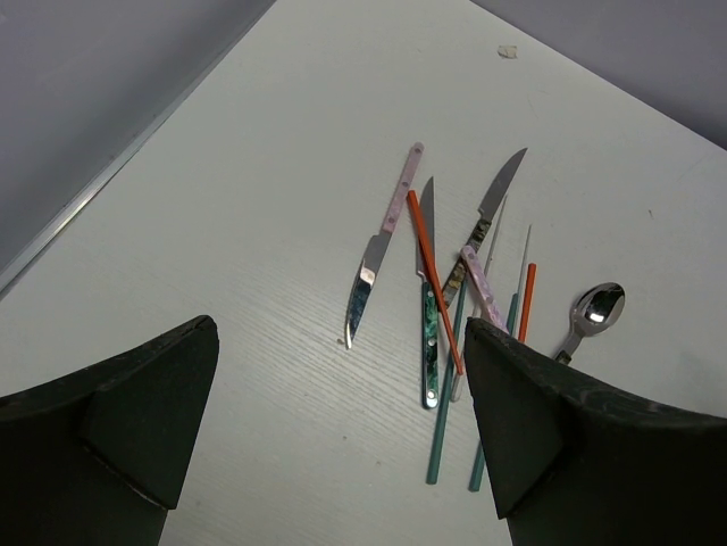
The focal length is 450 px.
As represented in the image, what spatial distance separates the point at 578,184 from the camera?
1.681ft

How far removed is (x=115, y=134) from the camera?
1.380ft

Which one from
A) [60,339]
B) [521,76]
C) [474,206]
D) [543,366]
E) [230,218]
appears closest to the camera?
[543,366]

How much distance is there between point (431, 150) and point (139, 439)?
17.47 inches

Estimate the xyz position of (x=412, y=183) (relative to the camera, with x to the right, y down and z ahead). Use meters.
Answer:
(0.060, -0.097, 0.464)

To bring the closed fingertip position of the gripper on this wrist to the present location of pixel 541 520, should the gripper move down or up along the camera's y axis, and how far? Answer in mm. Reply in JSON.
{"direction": "down", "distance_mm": 31}

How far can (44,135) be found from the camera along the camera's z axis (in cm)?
36.0

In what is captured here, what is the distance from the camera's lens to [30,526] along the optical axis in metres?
0.069

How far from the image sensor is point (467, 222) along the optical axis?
0.462m

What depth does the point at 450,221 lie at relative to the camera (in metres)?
0.458

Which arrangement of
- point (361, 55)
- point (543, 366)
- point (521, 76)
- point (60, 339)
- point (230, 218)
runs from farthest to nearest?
point (521, 76) > point (361, 55) > point (230, 218) > point (60, 339) > point (543, 366)

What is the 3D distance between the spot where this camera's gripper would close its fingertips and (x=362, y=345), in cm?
24.9

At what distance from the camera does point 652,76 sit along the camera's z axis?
0.564m

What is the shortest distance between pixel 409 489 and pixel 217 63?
0.455m

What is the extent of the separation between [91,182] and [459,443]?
1.336 feet

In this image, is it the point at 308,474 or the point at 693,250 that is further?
the point at 693,250

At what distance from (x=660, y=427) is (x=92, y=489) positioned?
0.302 feet

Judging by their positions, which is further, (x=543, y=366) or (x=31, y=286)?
(x=31, y=286)

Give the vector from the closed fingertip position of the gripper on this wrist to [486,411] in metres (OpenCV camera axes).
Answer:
(0.042, 0.020, -0.027)

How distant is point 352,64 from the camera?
1.652 feet

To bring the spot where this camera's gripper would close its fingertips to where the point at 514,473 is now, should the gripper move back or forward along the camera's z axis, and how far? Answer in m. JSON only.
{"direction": "back", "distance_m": 0.048}

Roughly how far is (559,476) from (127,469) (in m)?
0.085

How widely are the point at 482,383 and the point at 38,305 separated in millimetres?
366

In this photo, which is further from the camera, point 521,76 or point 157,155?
point 521,76

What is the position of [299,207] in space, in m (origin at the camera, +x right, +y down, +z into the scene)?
(-0.053, -0.067, 0.428)

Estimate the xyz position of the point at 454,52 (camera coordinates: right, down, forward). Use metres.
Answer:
(0.123, -0.275, 0.544)

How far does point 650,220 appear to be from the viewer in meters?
0.518
